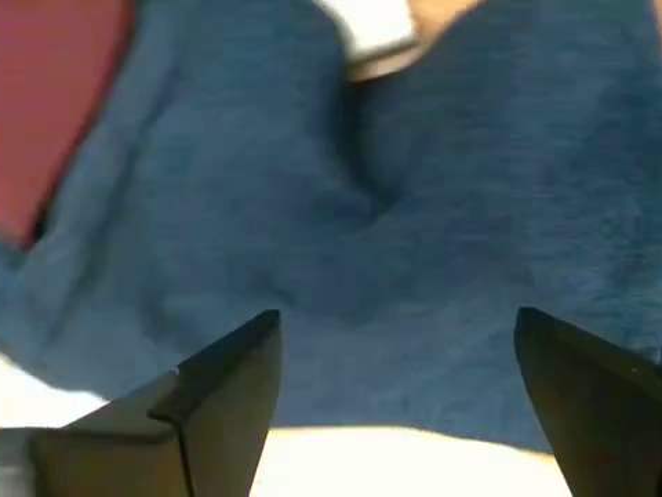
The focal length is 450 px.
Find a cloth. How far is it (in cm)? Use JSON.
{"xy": [488, 184], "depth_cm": 14.5}
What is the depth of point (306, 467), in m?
0.198
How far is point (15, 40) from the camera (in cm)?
15.7
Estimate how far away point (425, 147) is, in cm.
14.7
